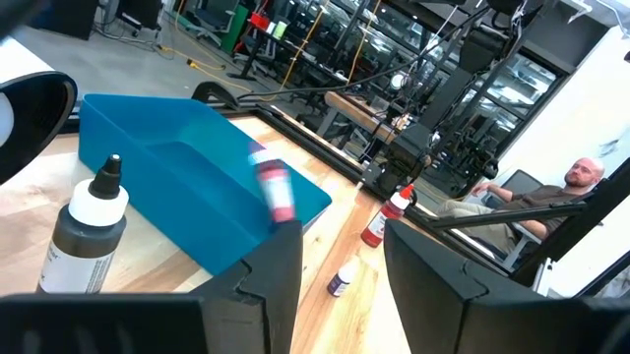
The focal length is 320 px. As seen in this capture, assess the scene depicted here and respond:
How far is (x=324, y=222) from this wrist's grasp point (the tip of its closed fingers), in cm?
40.9

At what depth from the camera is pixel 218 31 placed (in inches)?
166.58

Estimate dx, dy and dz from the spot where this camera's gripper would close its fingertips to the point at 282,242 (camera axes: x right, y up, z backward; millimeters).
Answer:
(-20, 2, 23)

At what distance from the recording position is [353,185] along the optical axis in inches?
29.31

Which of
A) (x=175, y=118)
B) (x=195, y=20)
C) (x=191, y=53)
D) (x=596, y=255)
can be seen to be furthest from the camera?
(x=195, y=20)

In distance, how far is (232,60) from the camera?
14.058 ft

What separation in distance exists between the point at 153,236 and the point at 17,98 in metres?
0.158

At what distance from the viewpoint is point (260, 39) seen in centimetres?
383.4

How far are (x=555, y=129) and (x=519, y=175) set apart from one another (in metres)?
0.623

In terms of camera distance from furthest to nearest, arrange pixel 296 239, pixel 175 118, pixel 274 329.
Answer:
1. pixel 175 118
2. pixel 296 239
3. pixel 274 329

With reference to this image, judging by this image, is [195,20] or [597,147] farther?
[195,20]

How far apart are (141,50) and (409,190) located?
3716 mm

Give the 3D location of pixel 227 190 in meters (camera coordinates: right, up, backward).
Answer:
(-0.123, -0.013, -0.441)

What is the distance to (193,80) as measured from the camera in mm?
3452

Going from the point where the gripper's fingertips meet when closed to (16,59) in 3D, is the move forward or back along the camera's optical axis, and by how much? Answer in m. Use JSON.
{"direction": "forward", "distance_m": 0.054}

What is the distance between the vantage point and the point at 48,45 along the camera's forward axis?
2363mm

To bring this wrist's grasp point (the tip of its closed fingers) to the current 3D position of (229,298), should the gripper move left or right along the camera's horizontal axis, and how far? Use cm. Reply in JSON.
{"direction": "left", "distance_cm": 2.6}

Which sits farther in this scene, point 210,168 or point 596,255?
point 596,255

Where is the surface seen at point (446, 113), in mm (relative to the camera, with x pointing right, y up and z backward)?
(274, 143, -675)

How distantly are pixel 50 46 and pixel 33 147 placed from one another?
9.705 feet

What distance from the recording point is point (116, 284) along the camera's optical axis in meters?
0.246

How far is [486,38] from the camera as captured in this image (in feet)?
2.013

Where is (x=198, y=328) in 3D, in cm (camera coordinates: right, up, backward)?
(-1.3, -1.7, -3.6)

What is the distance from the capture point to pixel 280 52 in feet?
12.668

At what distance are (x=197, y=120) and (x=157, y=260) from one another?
9.87 inches

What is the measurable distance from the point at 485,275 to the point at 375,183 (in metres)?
0.704

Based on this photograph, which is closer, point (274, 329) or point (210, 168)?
point (274, 329)
